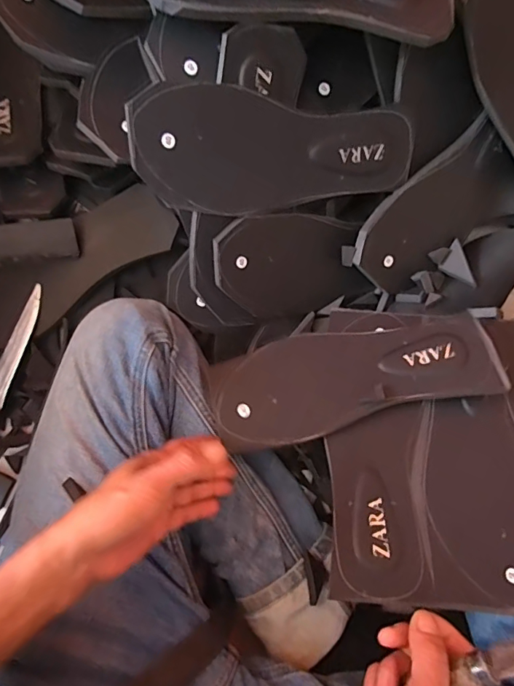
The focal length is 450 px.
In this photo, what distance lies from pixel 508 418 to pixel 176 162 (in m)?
0.373

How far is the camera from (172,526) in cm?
36.7

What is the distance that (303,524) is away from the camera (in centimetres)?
45.6

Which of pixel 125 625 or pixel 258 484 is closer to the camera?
pixel 125 625

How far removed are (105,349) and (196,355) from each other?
8.9 cm

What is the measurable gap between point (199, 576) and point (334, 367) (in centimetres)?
26.1

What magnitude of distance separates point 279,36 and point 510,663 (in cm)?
48.0

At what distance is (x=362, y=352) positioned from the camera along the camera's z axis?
1.422ft

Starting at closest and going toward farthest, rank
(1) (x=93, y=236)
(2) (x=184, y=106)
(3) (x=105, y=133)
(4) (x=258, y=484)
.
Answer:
(2) (x=184, y=106) < (3) (x=105, y=133) < (4) (x=258, y=484) < (1) (x=93, y=236)

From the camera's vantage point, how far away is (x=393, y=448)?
406 millimetres

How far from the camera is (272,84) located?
382 mm

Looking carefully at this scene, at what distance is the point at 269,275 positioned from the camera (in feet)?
1.462

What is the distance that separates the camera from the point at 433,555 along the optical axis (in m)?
0.367

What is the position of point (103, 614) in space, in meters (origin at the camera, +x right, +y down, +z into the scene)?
(-0.124, 0.219, 0.365)

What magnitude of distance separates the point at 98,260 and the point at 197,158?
0.580ft

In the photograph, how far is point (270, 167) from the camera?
1.315 ft

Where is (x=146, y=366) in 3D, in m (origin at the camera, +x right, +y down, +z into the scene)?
(-0.095, 0.020, 0.390)

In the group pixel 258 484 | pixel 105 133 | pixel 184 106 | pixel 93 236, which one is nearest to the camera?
pixel 184 106

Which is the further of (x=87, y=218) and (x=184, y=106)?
(x=87, y=218)

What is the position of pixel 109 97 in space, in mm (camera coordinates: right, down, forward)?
(-132, -219, 405)

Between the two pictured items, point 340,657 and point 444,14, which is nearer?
point 444,14

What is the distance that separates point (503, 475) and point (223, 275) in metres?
0.308

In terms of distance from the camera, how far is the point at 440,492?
394mm
